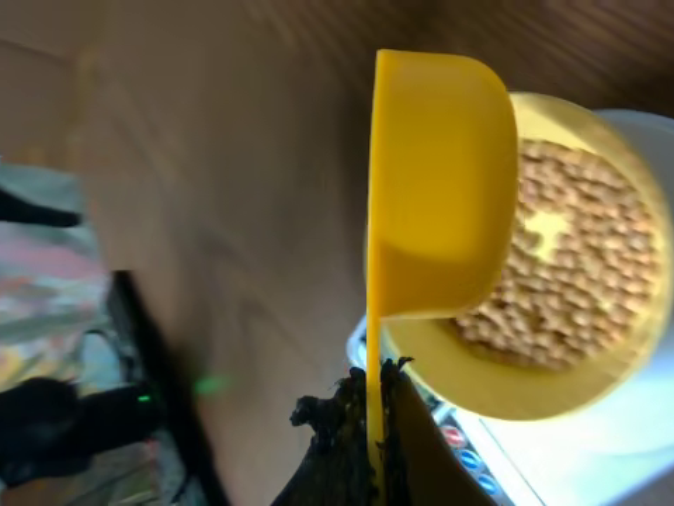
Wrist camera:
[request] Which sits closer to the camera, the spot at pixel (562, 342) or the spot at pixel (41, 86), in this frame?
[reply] The spot at pixel (562, 342).
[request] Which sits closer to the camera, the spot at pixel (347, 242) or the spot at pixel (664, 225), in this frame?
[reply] The spot at pixel (664, 225).
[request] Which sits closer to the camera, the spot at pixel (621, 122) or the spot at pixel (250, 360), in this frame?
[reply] The spot at pixel (621, 122).
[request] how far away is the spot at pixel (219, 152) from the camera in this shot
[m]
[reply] 0.459 m.
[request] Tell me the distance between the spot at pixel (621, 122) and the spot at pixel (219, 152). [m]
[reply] 0.371 m.
